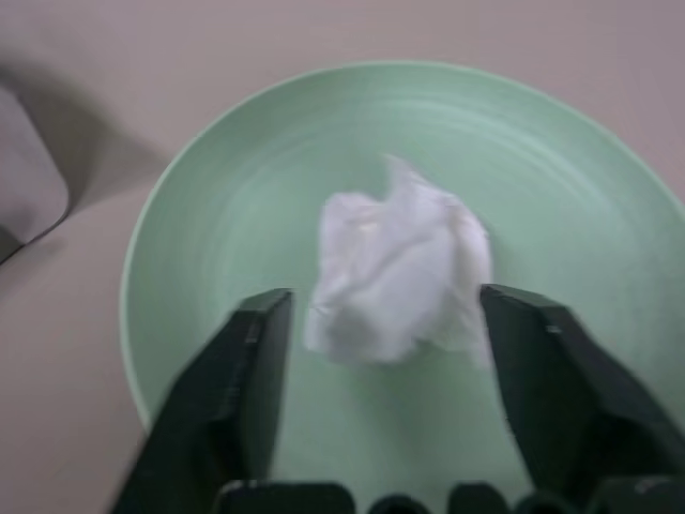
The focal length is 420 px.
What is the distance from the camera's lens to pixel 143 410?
0.10 metres

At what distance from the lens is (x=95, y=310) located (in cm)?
16.2

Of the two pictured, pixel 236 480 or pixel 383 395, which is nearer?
pixel 236 480

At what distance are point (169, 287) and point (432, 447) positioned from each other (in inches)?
4.07

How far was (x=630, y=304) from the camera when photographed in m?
0.16

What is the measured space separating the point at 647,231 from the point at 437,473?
0.12 m

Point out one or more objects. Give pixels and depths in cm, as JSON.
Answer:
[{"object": "soft tissue", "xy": [399, 274], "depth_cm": 13.4}]

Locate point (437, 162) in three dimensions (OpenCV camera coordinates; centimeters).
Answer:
(4.7, -4.4, 19.6)

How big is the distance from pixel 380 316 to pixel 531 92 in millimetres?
124

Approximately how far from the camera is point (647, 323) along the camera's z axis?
0.496ft

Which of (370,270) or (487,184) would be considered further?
(487,184)

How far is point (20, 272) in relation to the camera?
167mm

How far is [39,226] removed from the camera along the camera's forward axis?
17.4cm

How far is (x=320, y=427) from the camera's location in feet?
0.44

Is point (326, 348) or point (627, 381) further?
point (326, 348)

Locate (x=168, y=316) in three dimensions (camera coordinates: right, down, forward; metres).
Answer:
(-0.056, 0.020, 0.140)

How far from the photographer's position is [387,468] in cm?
13.0

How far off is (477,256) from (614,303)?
63 mm
